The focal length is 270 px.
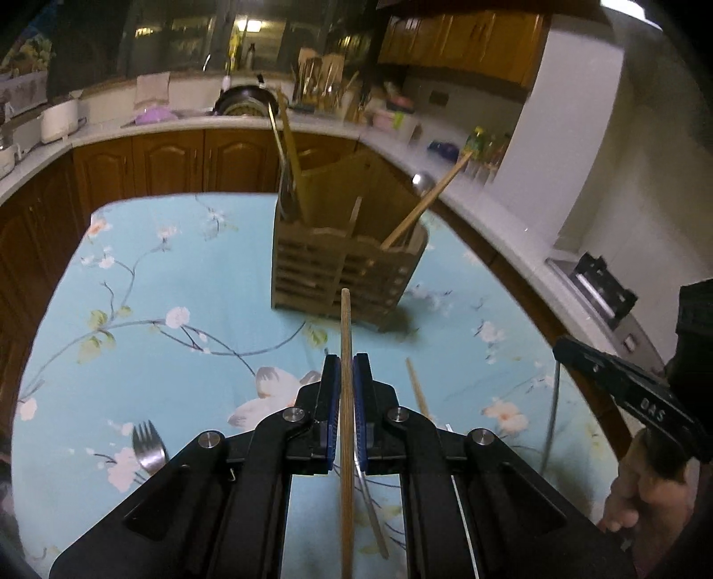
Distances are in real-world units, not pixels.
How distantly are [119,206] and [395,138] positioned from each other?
1288mm

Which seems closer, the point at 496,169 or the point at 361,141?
the point at 496,169

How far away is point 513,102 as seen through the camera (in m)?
0.872

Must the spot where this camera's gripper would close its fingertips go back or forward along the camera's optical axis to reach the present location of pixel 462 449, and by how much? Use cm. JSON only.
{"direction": "back", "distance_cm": 6.4}

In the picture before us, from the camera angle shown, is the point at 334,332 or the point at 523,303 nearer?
the point at 334,332

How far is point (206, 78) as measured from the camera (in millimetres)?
1074

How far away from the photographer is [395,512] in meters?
0.176

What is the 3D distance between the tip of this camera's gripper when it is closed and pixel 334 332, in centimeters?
18.4

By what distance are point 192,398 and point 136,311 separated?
0.136 metres

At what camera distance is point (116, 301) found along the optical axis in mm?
255

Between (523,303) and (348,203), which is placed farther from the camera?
(523,303)

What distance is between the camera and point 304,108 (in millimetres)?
1274

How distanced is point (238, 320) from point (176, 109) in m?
1.647

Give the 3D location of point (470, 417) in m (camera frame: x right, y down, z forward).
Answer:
(0.143, 0.141, 0.262)

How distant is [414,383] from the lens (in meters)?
0.285

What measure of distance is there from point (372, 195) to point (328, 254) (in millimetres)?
86

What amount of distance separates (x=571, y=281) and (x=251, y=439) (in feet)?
2.282

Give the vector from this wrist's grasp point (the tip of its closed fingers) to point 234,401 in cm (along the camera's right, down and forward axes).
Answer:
(-9.9, 6.4, 9.3)

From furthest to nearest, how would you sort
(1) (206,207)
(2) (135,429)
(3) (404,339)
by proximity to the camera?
(1) (206,207)
(3) (404,339)
(2) (135,429)

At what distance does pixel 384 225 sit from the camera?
12.04 inches

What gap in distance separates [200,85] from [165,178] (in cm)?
69.2

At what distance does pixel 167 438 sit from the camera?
175mm

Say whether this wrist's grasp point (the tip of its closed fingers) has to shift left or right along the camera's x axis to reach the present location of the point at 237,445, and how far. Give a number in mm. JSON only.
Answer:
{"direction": "left", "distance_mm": 33}

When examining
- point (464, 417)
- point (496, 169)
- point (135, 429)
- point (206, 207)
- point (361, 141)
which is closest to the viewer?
point (135, 429)

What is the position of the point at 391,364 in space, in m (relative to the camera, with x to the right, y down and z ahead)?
(0.053, 0.080, 0.298)

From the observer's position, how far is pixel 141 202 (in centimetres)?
42.2

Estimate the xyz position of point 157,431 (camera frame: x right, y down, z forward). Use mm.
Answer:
(-162, 121, 175)
